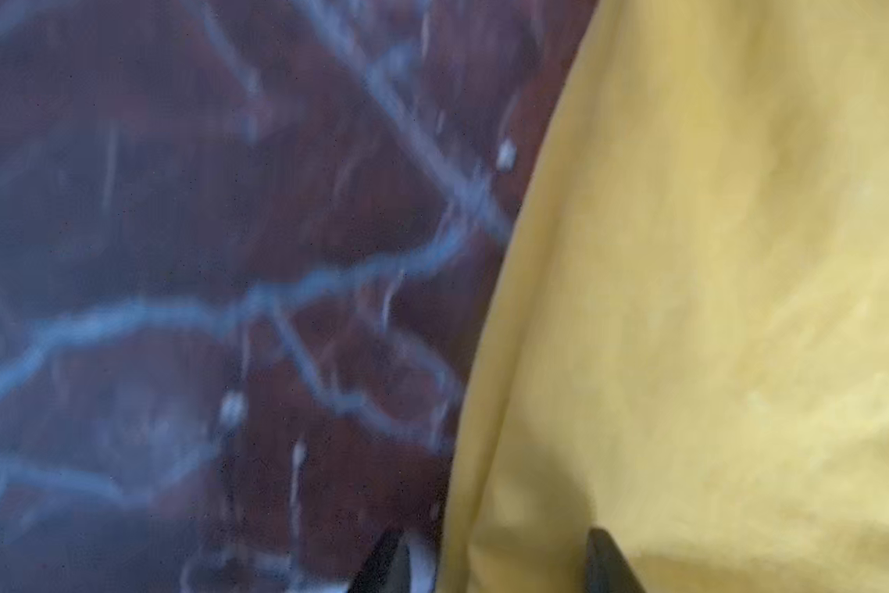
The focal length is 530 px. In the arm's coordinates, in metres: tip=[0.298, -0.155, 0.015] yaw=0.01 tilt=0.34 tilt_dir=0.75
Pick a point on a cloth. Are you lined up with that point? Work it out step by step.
Cloth: pixel (865, 336)
Going straight down, the gripper lands at: (488, 562)
Gap right in the image ≈ 0.068 m
Gap up in the image ≈ 0.037 m
Image right, in the arm's axes = (cos(yaw), sin(yaw)) = (cos(0.01), sin(0.01)) = (1.000, 0.010)
Image up, in the arm's axes = (-sin(yaw), cos(yaw)) = (-0.010, 1.000)
Move = gap right · image right + gap up · image up = 0.068 · (1.000, 0.010) + 0.037 · (-0.010, 1.000) = (0.068, 0.038) m
Target = tip + move = (0.298, -0.155) + (0.068, 0.038) = (0.366, -0.117) m
Distance to move = √(0.068² + 0.038²) = 0.078 m
Lined up (within 0.02 m)? 0.078 ≥ 0.02, so no
